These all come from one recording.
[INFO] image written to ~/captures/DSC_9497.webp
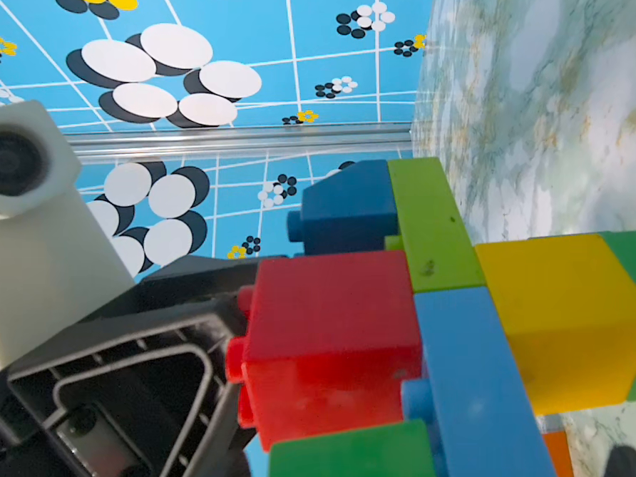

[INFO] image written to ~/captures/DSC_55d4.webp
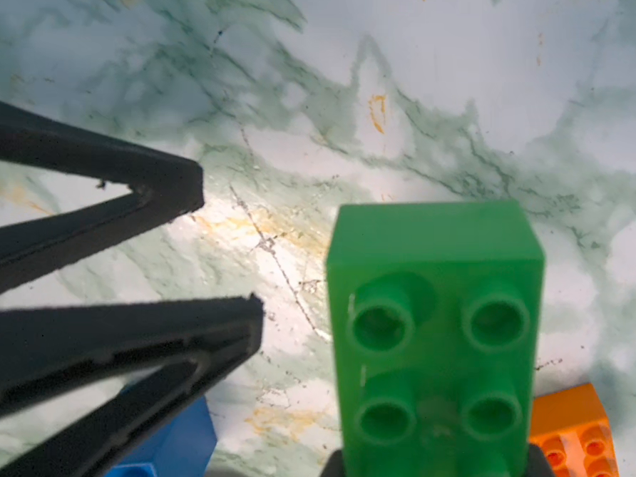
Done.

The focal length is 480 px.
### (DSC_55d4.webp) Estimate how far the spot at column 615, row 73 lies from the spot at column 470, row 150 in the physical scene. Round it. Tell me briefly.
Just about 2 inches.

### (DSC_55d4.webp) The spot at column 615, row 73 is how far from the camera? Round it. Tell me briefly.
5 inches or so.

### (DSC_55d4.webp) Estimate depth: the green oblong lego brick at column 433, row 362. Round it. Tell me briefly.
The camera is 3 inches from the green oblong lego brick at column 433, row 362.

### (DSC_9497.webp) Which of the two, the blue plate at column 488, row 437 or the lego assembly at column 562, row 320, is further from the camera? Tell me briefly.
My answer is the lego assembly.

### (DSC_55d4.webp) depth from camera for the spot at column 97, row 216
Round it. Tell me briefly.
I'd estimate 6 inches.

